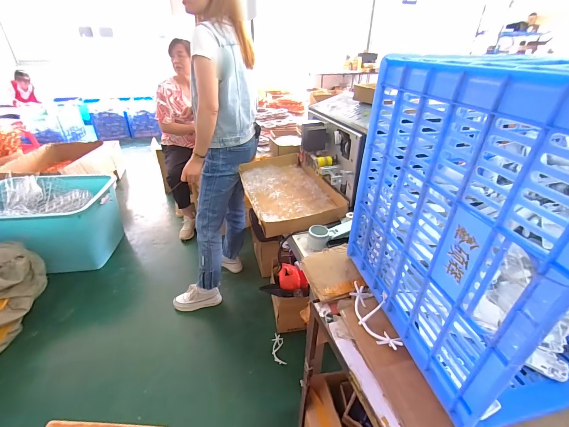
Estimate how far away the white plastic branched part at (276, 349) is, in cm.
128.5
